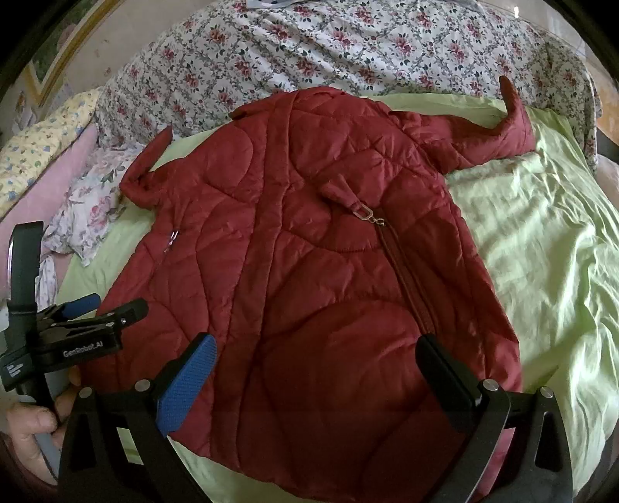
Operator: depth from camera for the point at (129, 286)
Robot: The point at (129, 286) is at a depth of 28.4 cm.
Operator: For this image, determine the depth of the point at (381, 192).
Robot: Relative to the camera, the point at (381, 192) sits at a depth of 25.7 cm.
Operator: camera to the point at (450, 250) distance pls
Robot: In this image, the depth of the point at (450, 250) is roughly 17.0 cm.
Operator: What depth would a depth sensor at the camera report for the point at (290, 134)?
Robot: Along the camera's viewing axis, the point at (290, 134) is 32.2 cm out.
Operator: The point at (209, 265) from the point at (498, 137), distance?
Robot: Taking depth into account, the point at (209, 265) and the point at (498, 137) are 41.9 cm apart.
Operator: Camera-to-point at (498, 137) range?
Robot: The estimated depth of the point at (498, 137) from the camera is 21.7 cm.
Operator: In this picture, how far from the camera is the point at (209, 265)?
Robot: The point at (209, 265) sits 27.2 cm from the camera.
